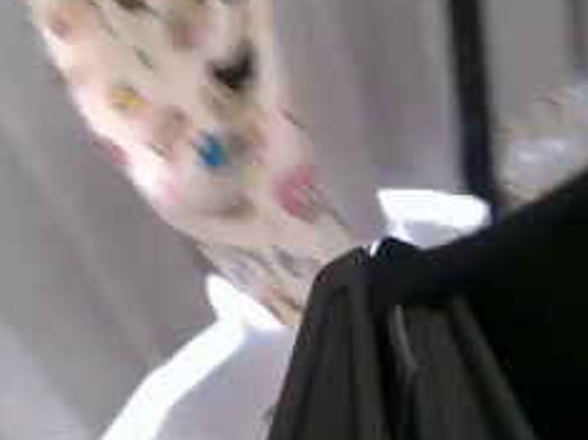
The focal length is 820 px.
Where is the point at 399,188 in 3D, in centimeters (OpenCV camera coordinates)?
(17.3, -4.7, 132.5)

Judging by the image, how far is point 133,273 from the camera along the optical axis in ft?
3.660

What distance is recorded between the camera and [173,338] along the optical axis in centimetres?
119.8

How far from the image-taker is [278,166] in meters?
0.584

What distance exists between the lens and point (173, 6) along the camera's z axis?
555mm

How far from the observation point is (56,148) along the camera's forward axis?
38.95 inches

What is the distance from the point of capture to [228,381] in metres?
1.290

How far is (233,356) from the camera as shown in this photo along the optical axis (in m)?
1.318

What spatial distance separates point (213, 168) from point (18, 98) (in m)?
0.432

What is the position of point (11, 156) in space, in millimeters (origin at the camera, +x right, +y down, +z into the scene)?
(-329, -72, 959)

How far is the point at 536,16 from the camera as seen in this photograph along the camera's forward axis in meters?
1.308

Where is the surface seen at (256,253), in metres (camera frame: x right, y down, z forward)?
(-0.030, 0.030, 0.674)

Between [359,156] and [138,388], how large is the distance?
1.592ft

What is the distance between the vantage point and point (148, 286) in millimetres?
1137
